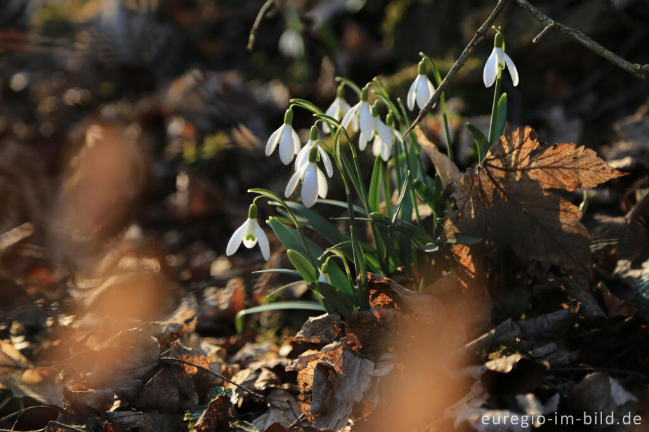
The camera sees the thin branch in background @ <215, 375> at a depth of 33 cm.
The snowdrop flower @ <308, 181> is at a depth of 31 cm.
The Euclidean distance from the clump of snowdrops @ <361, 190> to the green stem @ <354, 238> measures 4 cm.
Straight-line distance, the flower stem @ <441, 104> to the curled dry leaf @ <528, 201>: 7 cm.
The range from the camera to the surface at <147, 351> is 34 cm.
